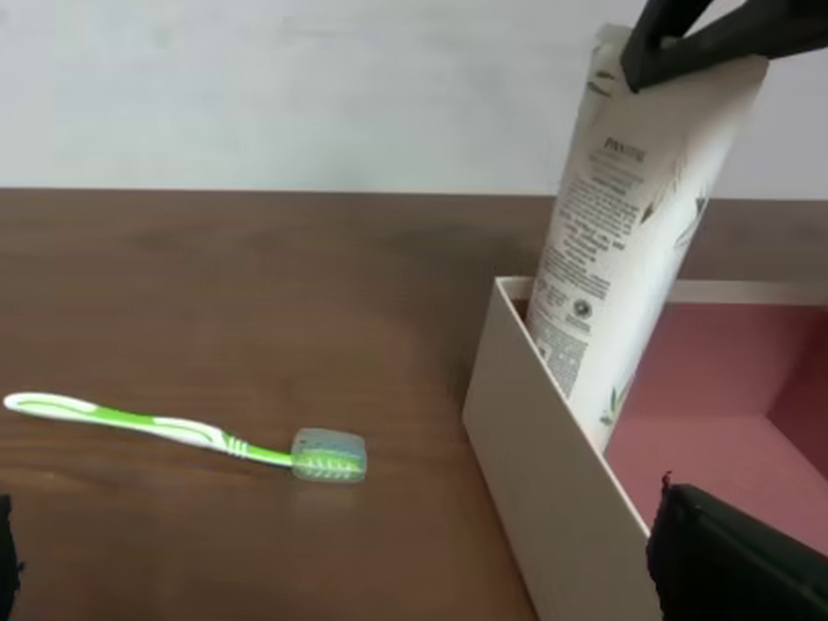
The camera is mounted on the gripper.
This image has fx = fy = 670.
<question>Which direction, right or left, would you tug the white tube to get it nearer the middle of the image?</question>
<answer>Left.</answer>
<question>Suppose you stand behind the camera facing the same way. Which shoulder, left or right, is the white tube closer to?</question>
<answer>Right.</answer>
